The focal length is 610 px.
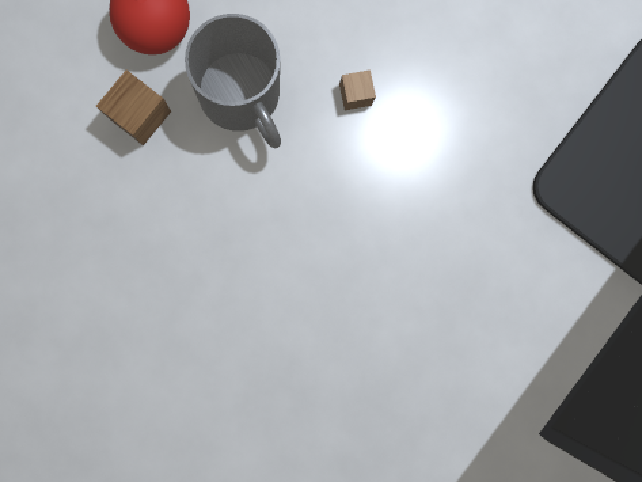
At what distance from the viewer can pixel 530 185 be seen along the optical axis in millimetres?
605

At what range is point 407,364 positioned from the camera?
0.58 m

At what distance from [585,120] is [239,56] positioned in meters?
0.34

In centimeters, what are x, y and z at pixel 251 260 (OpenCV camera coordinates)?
(-6.7, 1.8, 58.1)

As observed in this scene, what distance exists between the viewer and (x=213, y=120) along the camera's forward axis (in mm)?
573

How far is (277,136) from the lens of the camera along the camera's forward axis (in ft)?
1.72

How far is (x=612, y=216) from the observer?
1.964 feet

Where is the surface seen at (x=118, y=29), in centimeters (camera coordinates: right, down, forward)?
(-18.4, -19.3, 53.5)

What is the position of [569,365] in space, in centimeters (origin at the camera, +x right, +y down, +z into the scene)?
(23.4, 11.8, 59.6)

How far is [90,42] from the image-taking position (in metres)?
0.58

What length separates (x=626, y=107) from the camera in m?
0.61

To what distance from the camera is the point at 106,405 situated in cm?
56.2

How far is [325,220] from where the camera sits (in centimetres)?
58.8
